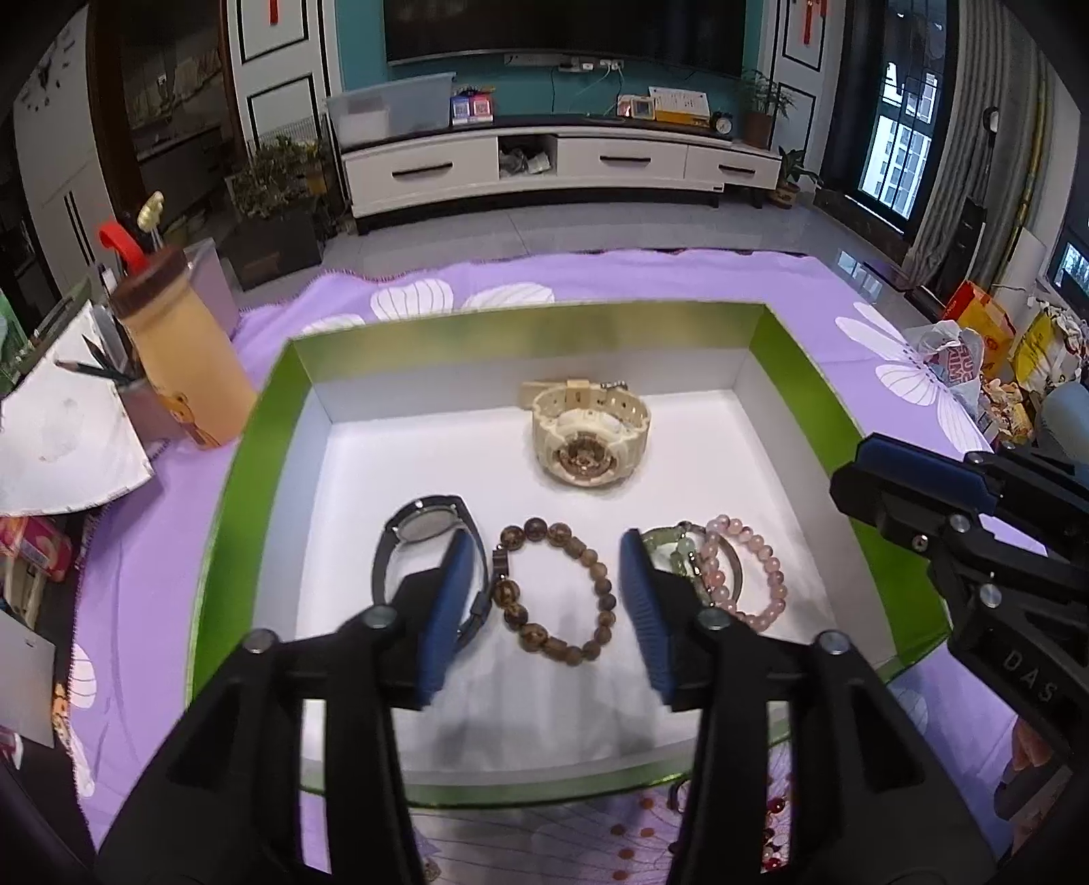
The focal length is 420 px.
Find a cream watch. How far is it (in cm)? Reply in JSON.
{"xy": [591, 428], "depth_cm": 19.4}
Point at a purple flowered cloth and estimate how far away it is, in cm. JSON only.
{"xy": [883, 401], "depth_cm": 26.9}
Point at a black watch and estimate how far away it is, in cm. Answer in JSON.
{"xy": [429, 517], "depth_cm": 18.4}
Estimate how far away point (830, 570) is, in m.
0.170
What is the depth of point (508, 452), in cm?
23.5
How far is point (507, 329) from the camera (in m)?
0.212
